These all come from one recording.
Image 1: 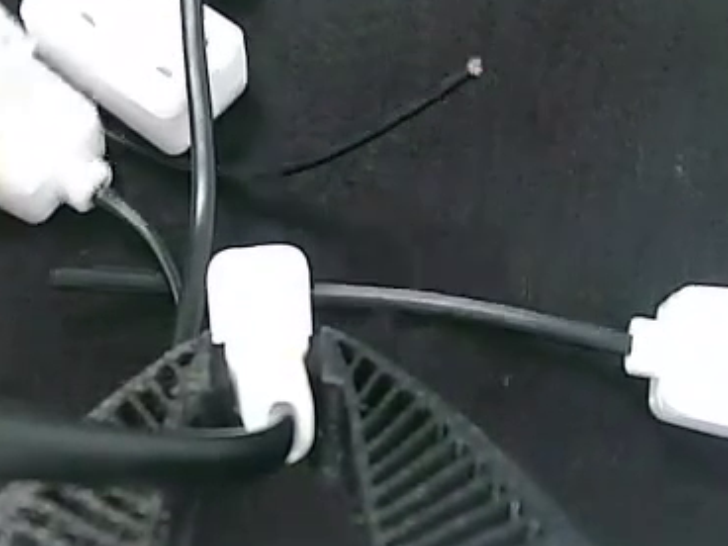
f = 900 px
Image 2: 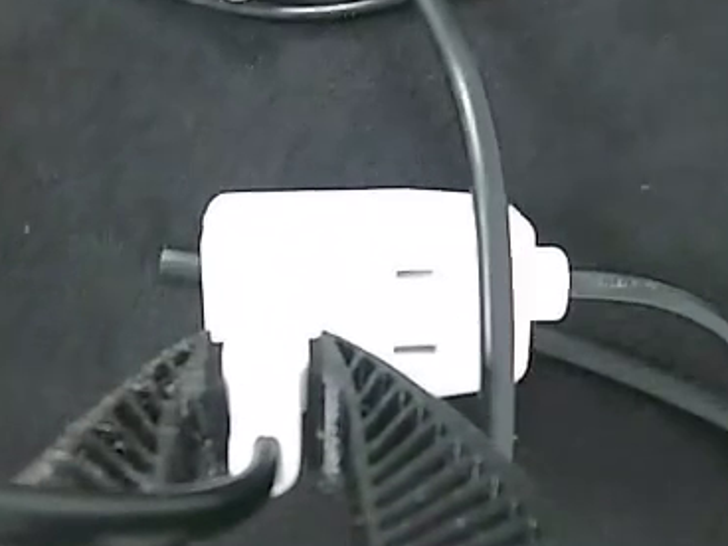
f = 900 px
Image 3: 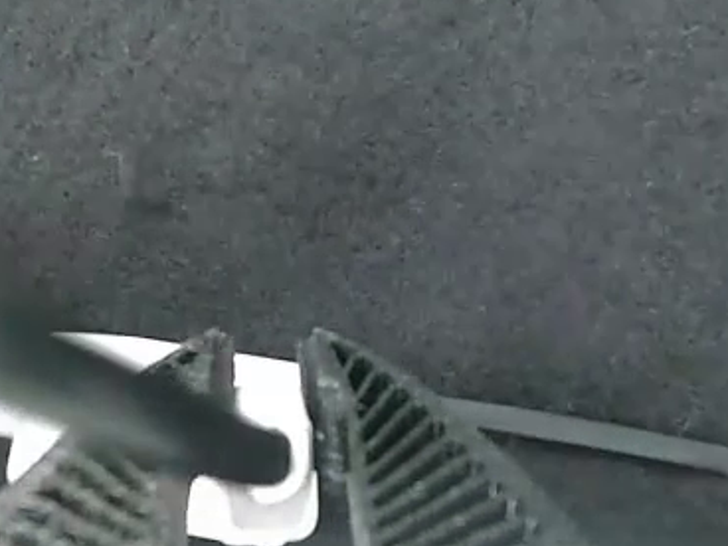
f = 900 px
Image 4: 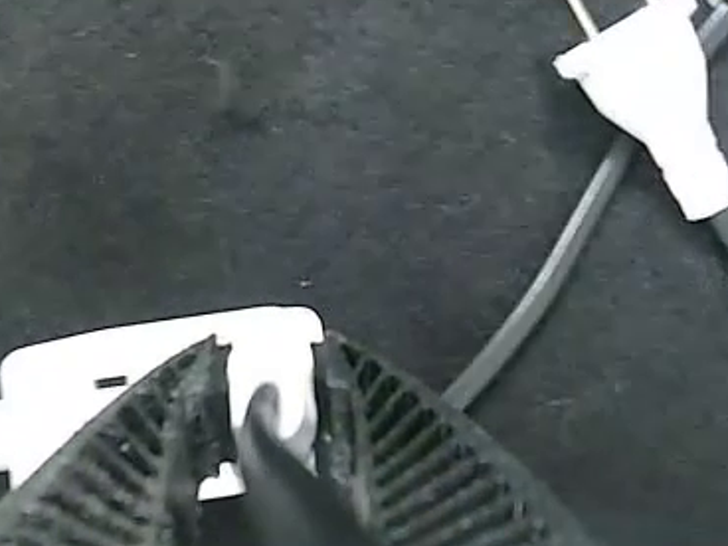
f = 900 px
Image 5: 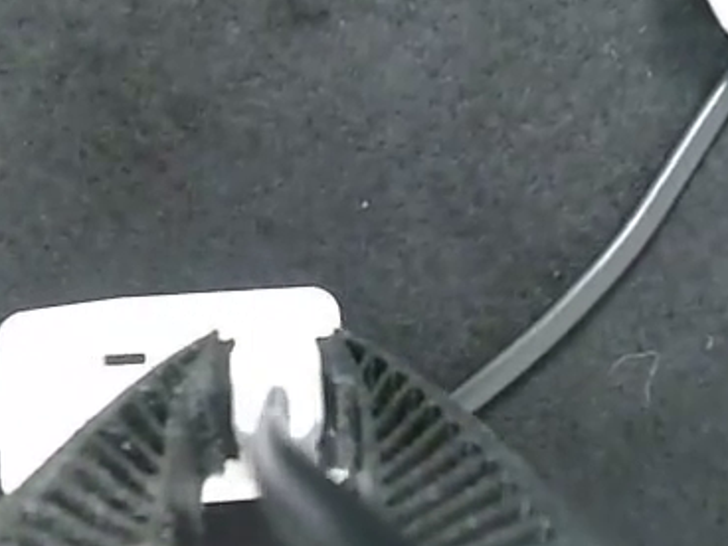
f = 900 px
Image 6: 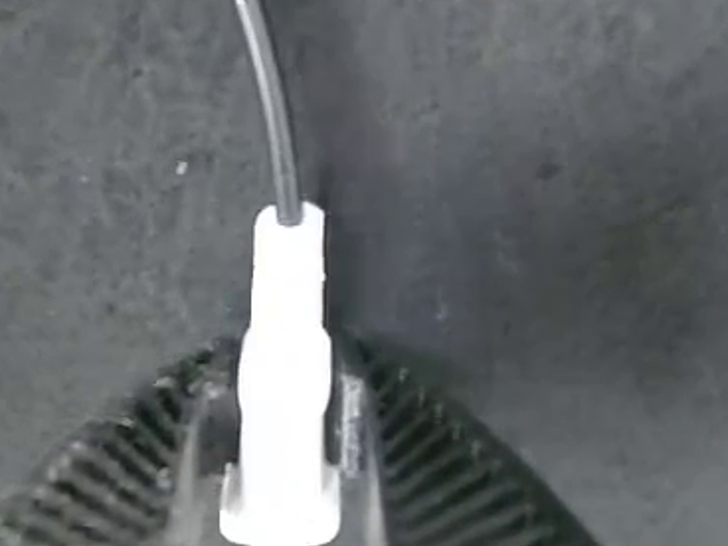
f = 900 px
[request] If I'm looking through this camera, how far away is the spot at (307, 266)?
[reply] 107 mm
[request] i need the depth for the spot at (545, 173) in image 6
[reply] 105 mm
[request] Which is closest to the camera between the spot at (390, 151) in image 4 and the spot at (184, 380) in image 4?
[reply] The spot at (184, 380) in image 4
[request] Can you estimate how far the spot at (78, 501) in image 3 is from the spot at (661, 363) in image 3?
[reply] 106 mm
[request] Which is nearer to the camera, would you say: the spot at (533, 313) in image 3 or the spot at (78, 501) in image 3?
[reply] The spot at (78, 501) in image 3
